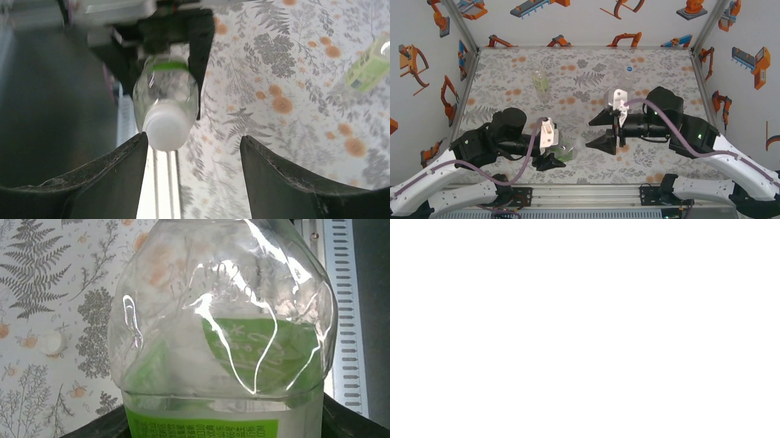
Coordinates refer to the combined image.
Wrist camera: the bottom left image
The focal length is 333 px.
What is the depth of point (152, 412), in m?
0.073
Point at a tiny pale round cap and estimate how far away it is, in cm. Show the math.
Pixel: (50, 343)
Edges: (40, 347), (63, 339)
Apparent size = √((63 - 40)² + (347 - 339)²) = 24 px
True size ≈ 3.1 cm
Depth = focal length × true size / apparent size = 333 × 3.1 / 24 = 43.0 cm
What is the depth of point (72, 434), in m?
0.079
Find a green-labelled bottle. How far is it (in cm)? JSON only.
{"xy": [219, 392], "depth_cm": 6.8}
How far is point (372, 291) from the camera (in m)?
0.435
